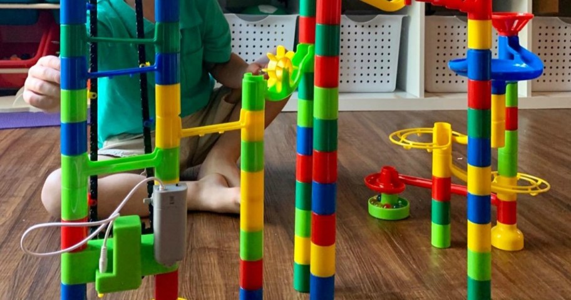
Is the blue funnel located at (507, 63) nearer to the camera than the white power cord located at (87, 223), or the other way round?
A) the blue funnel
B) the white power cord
B
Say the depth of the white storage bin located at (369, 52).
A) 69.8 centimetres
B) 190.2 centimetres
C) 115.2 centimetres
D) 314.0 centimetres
D
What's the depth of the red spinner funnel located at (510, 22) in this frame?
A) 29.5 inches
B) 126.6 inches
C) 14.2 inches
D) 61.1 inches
D
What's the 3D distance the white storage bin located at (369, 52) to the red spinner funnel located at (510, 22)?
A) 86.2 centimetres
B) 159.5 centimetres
B
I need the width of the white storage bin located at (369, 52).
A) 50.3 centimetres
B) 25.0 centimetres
B
